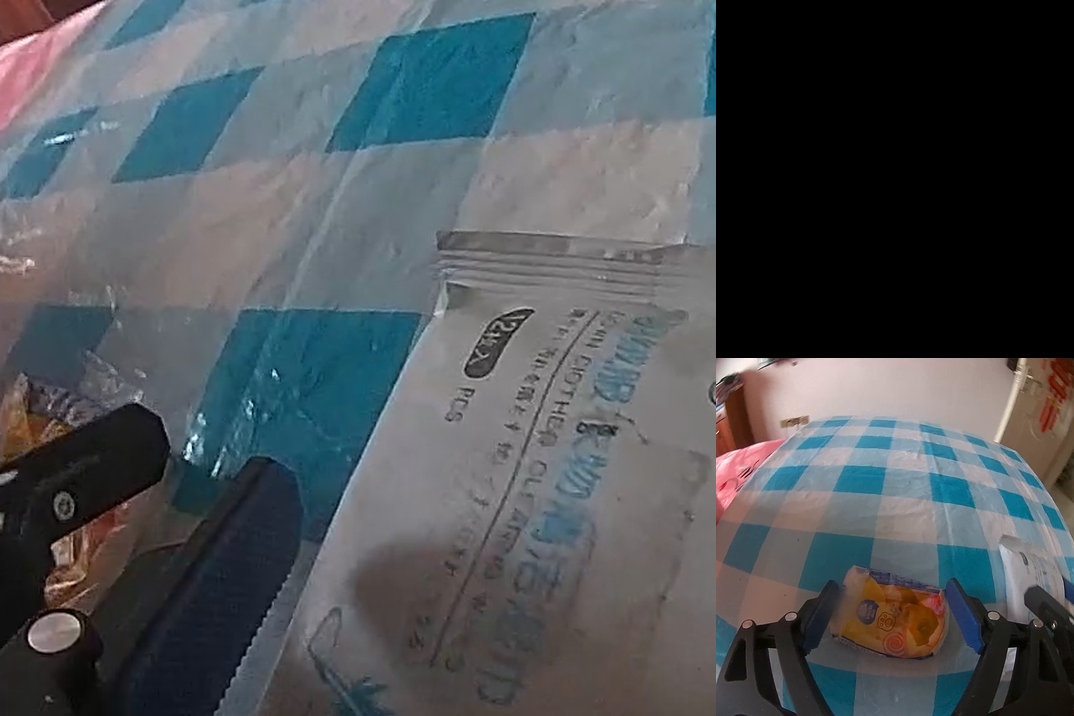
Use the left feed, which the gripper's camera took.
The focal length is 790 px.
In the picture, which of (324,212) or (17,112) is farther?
(17,112)

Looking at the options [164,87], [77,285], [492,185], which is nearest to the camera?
[492,185]

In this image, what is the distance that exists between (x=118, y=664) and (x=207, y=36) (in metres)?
0.320

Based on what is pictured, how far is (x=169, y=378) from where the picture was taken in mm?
214

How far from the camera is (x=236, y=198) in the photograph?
0.247 metres

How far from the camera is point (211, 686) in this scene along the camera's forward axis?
9.8cm

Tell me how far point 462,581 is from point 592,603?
0.80 inches

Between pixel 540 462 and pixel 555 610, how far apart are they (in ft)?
0.081

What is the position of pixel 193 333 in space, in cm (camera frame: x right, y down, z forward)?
(-4.7, -0.6, 21.9)

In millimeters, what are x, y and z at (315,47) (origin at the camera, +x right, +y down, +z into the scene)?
(-20, -114, 282)

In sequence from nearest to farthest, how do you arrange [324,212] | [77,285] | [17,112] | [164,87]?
[324,212], [77,285], [164,87], [17,112]

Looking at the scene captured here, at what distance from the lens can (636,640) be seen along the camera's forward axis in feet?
0.305

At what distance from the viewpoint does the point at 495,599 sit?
107 millimetres

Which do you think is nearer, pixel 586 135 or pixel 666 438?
pixel 666 438

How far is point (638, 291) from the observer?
0.441ft

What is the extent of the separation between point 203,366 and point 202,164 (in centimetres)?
9.5

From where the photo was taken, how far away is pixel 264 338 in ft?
0.664

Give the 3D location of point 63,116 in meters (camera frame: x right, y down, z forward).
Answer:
(-0.162, -0.116, 0.384)

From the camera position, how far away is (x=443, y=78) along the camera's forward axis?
229 millimetres

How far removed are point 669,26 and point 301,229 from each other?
11.8 centimetres

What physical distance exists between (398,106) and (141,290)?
100 mm

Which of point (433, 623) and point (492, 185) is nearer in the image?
point (433, 623)

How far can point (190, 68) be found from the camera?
33.2 centimetres
